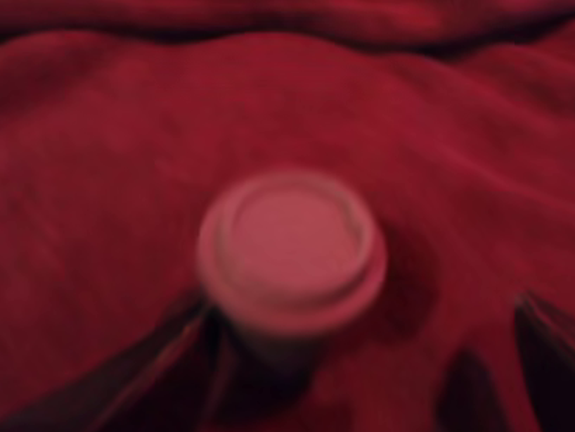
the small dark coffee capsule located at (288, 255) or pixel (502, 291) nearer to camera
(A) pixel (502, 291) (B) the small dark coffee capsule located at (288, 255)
B
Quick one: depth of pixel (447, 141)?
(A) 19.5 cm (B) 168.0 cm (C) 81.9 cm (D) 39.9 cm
A
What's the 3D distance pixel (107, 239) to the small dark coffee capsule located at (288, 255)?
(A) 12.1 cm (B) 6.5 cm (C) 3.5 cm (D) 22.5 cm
B
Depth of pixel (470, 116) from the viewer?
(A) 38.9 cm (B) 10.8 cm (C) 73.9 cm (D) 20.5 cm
D
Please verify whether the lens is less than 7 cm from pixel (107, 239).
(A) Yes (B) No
B
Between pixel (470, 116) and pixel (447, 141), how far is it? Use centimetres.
1.8 cm
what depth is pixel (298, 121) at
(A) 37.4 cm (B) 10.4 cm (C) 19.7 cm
C
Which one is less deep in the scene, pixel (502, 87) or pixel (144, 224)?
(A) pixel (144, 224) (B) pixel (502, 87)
A
